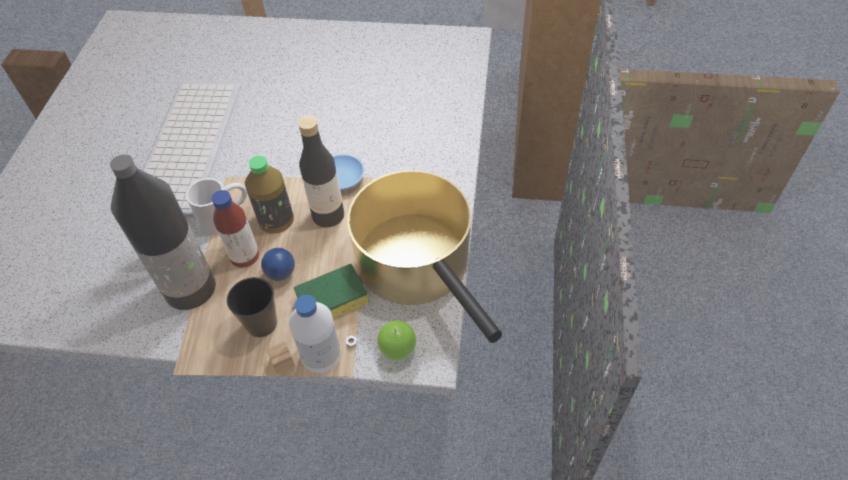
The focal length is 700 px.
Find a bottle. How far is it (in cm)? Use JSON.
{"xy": [268, 196], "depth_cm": 118.0}
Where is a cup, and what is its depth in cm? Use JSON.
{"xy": [253, 302], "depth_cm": 113.9}
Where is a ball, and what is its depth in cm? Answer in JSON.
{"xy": [277, 264], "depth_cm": 115.6}
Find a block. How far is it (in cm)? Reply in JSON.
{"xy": [280, 357], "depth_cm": 107.4}
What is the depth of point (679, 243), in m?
2.20
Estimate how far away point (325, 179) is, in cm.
116.7
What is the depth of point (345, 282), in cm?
115.0
